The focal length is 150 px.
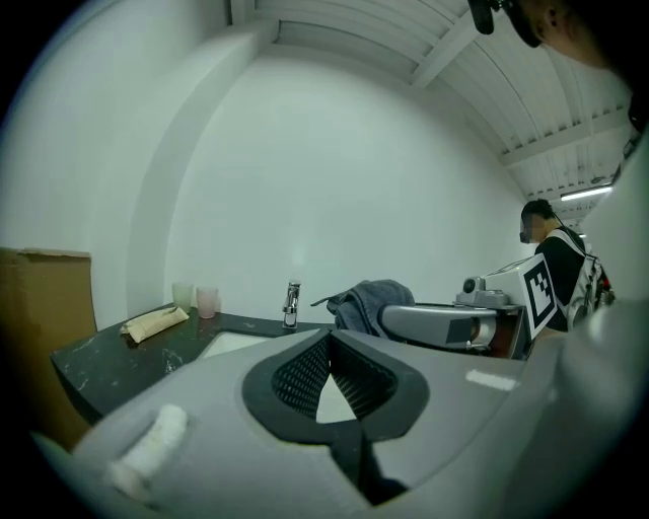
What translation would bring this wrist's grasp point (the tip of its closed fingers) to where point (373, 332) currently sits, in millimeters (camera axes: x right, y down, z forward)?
(32, 11, 8)

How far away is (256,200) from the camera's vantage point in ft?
1.763

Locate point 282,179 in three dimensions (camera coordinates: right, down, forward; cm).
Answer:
(-17.6, -31.0, 56.3)

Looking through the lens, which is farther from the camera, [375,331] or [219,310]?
[219,310]

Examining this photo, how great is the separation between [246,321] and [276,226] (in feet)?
1.194

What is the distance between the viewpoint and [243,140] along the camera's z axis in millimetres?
519

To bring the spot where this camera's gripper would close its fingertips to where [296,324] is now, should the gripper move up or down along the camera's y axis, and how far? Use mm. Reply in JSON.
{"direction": "down", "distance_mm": 188}

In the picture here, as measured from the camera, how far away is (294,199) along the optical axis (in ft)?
1.883

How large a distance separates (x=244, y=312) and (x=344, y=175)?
2.280ft

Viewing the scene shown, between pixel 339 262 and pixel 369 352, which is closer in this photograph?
pixel 369 352

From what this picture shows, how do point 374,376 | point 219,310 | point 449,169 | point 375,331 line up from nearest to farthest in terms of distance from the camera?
point 374,376 < point 375,331 < point 219,310 < point 449,169

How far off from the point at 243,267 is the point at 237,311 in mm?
172

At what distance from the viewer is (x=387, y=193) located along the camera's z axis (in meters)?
0.671

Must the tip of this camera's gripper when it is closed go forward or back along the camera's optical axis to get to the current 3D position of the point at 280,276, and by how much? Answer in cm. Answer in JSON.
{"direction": "forward", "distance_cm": 44.5}

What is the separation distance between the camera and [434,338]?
9.8cm

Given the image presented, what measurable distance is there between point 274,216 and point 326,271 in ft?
0.954

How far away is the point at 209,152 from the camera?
479 millimetres

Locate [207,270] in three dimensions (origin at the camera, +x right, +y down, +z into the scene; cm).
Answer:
(-44.2, 4.9, 48.5)

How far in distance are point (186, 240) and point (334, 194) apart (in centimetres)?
62.1

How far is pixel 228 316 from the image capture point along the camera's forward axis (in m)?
0.480

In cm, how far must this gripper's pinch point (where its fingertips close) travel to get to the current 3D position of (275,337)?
41.3

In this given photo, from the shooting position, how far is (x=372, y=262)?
0.638 m

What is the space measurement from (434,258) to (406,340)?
2.638 ft

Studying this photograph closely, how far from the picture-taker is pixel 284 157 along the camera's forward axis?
1.855ft

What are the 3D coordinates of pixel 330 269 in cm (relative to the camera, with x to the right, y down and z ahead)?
(1.5, 4.8, 59.8)

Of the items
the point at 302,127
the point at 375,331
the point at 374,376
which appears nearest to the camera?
the point at 374,376
